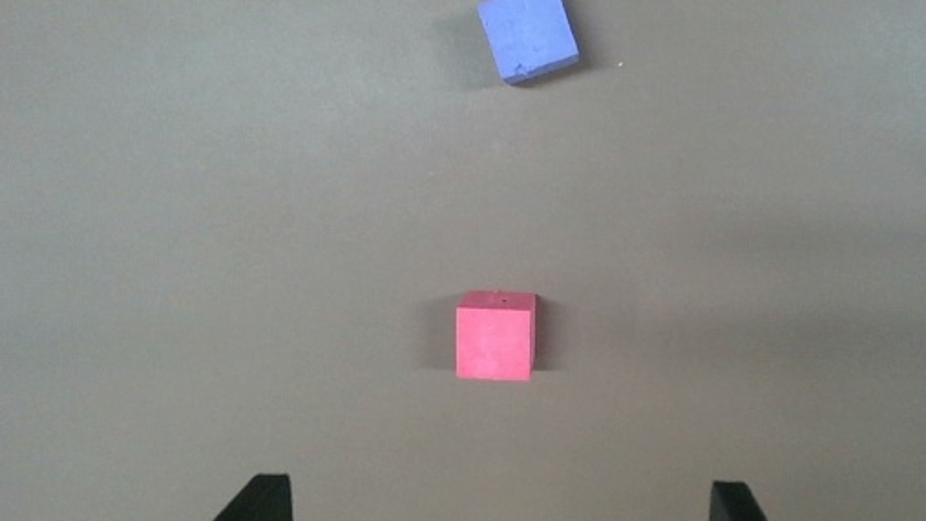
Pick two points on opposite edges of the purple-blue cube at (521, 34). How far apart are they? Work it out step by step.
Physical size ≈ 6.1 cm
Edge pixels: (489, 45), (567, 19)
Size in the image = sqrt((567 - 489)^2 + (45 - 19)^2) = 82 px
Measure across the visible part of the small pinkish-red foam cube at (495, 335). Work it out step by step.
Physical size ≈ 6.1 cm
Edge pixels: (457, 335), (534, 335)
Size in the image = 534 - 457 = 77 px
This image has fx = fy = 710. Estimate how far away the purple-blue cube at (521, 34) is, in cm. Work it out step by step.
Depth = focal length * physical size / size in the image = 710 * 6.1 / 82 = 52.8 cm
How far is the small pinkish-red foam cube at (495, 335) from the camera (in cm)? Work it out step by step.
Depth = focal length * physical size / size in the image = 710 * 6.1 / 77 = 56.2 cm
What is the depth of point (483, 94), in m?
0.593
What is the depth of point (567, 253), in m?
0.612
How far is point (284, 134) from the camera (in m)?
0.605
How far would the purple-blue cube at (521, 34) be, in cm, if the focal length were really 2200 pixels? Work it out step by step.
Depth = focal length * physical size / size in the image = 2200 * 6.1 / 82 = 163.7 cm
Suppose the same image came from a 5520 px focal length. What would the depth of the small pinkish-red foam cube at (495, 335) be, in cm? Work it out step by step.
Depth = focal length * physical size / size in the image = 5520 * 6.1 / 77 = 437.3 cm
